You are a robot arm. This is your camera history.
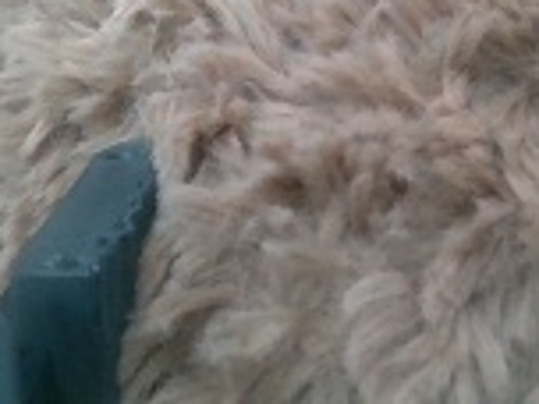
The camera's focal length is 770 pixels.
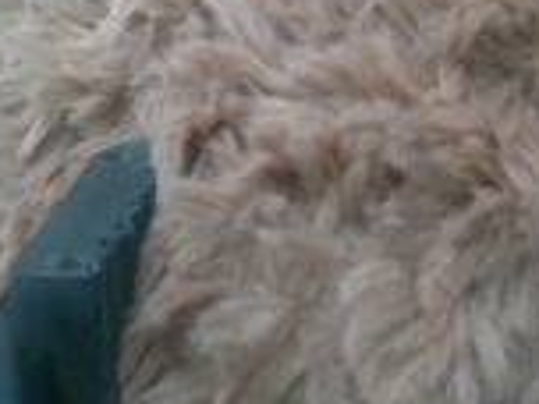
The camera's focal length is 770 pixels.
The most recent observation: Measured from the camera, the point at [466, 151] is 3.0 inches away.
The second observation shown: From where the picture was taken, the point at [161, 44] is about 3.5 inches away.
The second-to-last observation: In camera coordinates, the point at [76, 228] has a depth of 3.1 inches.
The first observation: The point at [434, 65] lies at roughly 3.2 inches from the camera.
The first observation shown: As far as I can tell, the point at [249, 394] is 3.1 inches from the camera.
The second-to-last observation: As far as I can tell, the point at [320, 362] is 3.0 inches from the camera.
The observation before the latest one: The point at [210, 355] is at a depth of 3.1 inches.
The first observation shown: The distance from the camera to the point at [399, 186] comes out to 3.1 inches.
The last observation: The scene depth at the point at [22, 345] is 2.9 inches.
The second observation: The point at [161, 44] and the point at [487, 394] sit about 2.0 inches from each other.
